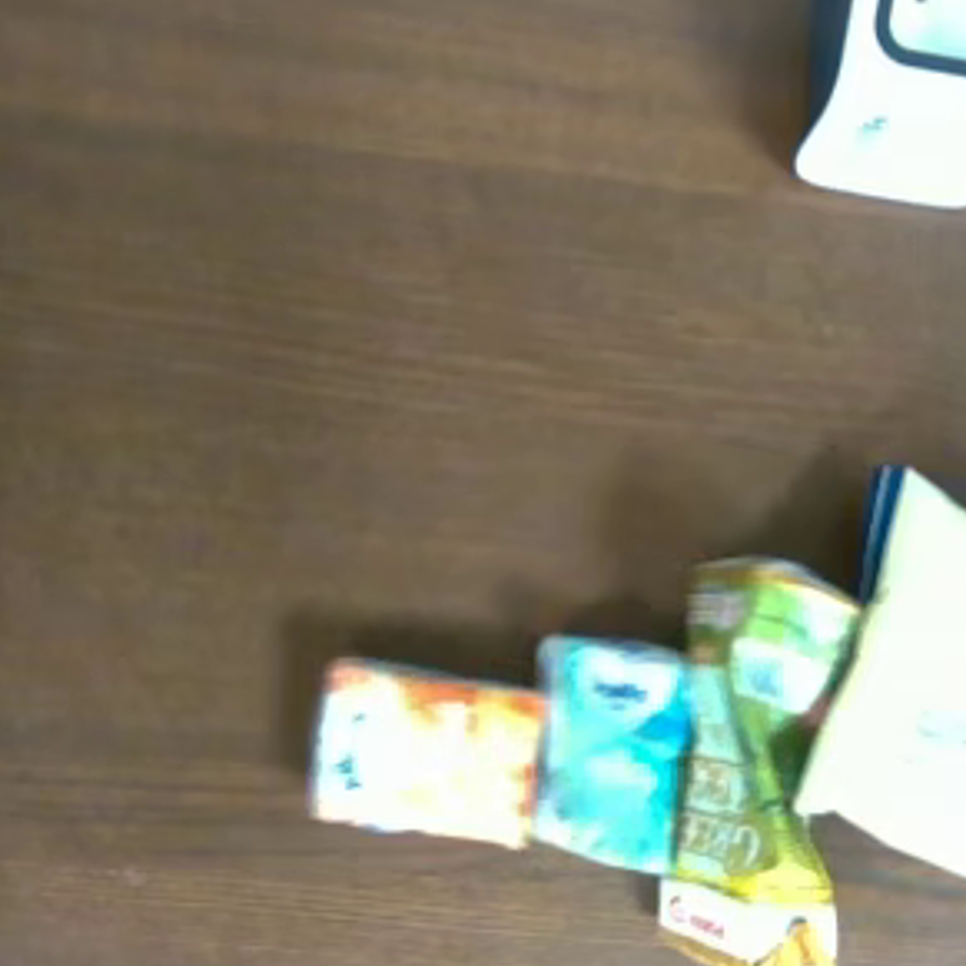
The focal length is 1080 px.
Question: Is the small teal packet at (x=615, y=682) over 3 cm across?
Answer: Yes.

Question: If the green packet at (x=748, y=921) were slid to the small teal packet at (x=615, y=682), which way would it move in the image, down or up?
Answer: Up.

